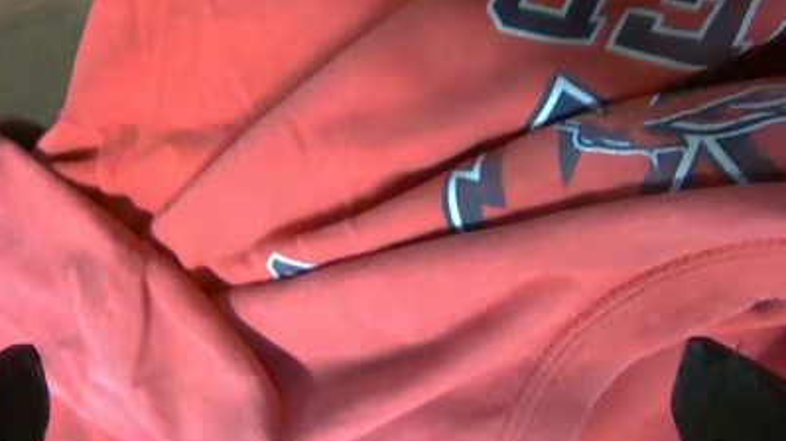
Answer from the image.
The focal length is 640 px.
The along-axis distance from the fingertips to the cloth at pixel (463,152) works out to 10.8cm.
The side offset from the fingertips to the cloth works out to 3.3cm right.
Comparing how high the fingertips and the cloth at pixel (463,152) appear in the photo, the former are lower.
